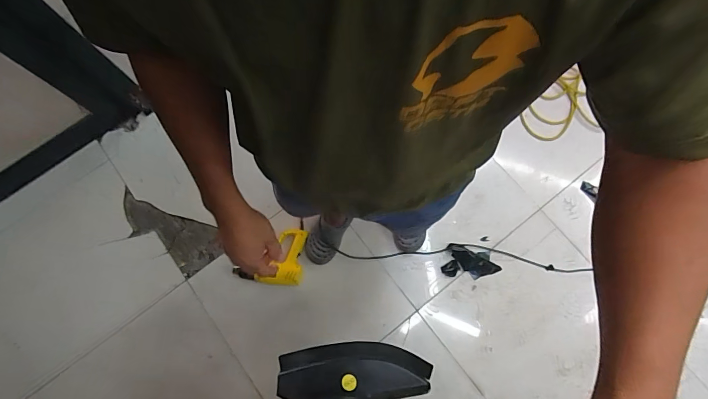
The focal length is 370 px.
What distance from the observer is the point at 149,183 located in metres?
1.499

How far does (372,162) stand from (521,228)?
116.9 cm

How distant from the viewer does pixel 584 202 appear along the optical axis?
4.556ft

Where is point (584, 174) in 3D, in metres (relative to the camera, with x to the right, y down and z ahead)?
(0.882, -0.095, 1.416)

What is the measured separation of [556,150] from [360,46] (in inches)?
58.44

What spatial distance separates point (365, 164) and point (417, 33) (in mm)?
175

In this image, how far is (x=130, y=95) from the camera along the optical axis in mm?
1482

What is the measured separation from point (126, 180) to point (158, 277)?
42.4 cm

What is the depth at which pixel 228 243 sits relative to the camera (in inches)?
20.88

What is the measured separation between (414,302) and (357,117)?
3.725 feet

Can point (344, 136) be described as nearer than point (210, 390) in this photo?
Yes

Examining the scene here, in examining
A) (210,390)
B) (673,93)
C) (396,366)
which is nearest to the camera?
(673,93)

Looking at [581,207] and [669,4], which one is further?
[581,207]

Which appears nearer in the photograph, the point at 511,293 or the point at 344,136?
the point at 344,136

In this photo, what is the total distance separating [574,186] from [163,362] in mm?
1643

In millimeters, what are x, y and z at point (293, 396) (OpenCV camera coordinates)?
(-101, 330, 621)

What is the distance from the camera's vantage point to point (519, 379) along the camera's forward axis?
4.069 feet

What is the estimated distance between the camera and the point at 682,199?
0.935ft

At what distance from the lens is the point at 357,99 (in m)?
0.311

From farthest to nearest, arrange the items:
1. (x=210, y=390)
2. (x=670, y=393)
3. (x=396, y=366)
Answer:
(x=210, y=390) > (x=396, y=366) > (x=670, y=393)

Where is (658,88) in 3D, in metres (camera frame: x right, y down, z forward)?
(0.200, -0.073, 0.244)

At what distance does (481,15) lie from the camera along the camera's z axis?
8.88 inches

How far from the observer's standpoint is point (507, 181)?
4.618 feet
